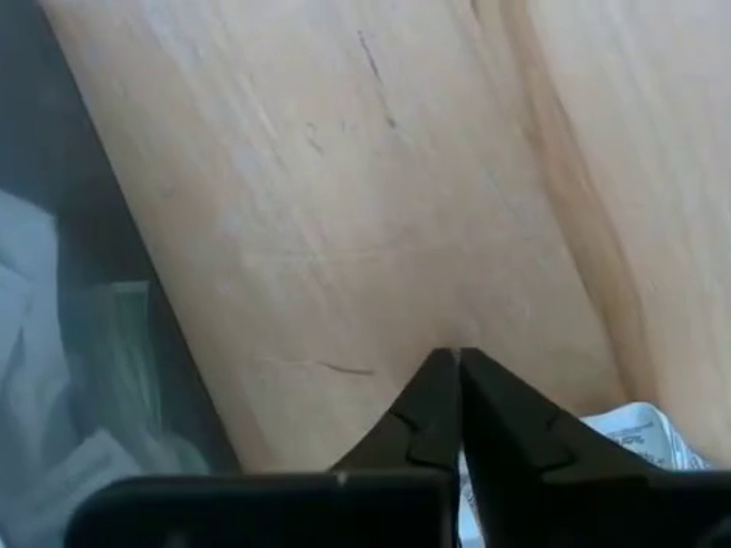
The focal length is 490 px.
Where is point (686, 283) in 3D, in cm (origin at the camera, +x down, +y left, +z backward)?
(0.2, -6.3, -9.2)

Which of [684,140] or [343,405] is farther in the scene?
[343,405]

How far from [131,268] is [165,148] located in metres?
0.03

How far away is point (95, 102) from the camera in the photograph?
105 millimetres

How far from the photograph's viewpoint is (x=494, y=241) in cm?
9.6

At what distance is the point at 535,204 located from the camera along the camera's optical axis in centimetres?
9.4

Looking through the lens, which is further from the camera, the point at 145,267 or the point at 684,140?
the point at 145,267

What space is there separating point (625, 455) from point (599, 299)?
0.04 m

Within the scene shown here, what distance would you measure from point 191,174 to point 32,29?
41mm

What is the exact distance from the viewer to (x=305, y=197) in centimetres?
10.1

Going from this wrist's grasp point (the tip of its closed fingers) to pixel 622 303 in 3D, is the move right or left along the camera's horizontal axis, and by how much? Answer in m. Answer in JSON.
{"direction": "right", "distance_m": 0.032}

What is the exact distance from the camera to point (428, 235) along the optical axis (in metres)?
0.10

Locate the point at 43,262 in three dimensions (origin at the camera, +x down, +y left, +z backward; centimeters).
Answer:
(-0.2, 6.2, -10.1)

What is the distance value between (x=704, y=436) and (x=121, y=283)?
0.13 metres

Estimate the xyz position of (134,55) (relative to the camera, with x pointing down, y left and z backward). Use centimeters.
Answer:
(-4.3, 4.5, -10.2)

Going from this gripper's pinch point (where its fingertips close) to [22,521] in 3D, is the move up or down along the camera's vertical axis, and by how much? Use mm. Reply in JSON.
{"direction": "down", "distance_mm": 28}

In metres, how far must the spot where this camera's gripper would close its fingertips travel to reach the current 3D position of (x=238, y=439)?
0.05

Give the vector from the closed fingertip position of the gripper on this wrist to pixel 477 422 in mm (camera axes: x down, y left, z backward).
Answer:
(5, 1, 26)

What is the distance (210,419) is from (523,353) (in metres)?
0.07

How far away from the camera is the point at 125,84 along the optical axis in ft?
0.34

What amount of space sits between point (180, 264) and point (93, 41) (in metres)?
0.05

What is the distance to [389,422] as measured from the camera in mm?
70

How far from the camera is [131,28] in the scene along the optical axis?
0.10 meters

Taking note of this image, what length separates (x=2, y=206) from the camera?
3.87 inches
